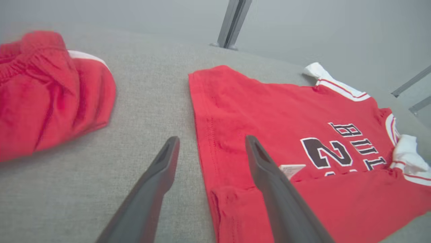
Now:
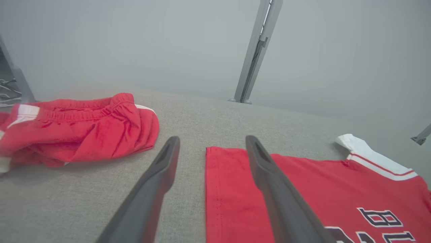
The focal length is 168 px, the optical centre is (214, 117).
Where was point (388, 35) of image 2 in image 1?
out of view
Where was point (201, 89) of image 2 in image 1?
[176, 27]
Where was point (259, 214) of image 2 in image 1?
[266, 212]
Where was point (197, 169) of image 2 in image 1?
[180, 153]
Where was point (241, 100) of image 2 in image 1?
[226, 45]
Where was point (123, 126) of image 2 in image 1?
[49, 92]
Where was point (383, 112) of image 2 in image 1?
[368, 66]
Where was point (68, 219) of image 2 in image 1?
out of view
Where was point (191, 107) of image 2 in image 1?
[165, 55]
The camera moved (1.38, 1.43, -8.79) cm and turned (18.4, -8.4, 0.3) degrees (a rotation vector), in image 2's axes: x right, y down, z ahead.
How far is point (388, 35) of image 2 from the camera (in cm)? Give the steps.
Match in image 1: out of view, so can't triangulate
Depth by eye ~ 57.8 cm
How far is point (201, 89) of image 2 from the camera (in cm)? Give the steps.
Match in image 1: (176, 27)
Lens distortion: small
Corrected for the turn = (176, 27) rotated by (-18.4, 8.4, -0.3) degrees = (204, 89)
Disparity in x = 204 - 201 = 3 px, too small to triangulate
Depth by eye ~ 70.3 cm
